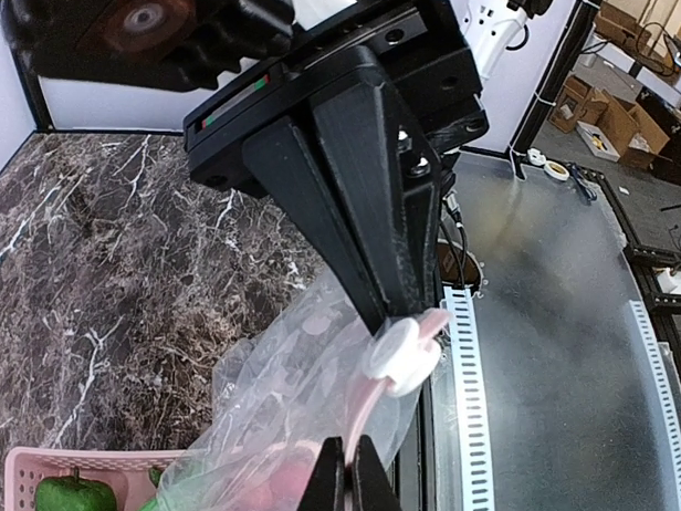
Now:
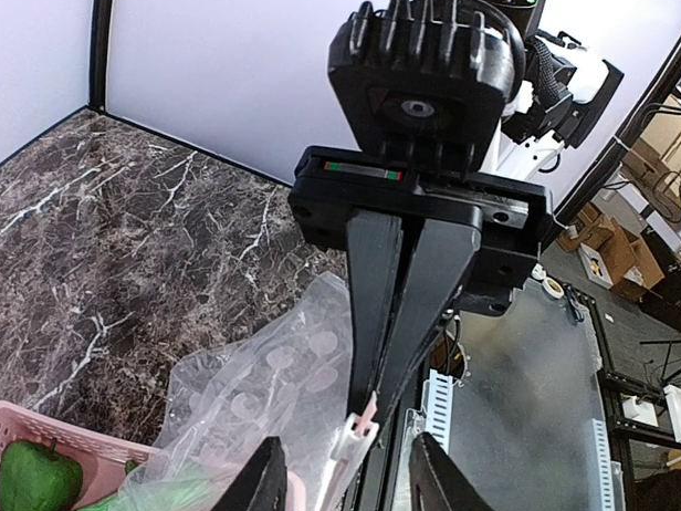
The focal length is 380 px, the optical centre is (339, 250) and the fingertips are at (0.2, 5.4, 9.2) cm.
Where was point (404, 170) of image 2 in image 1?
[267, 70]
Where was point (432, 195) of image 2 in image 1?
[307, 69]
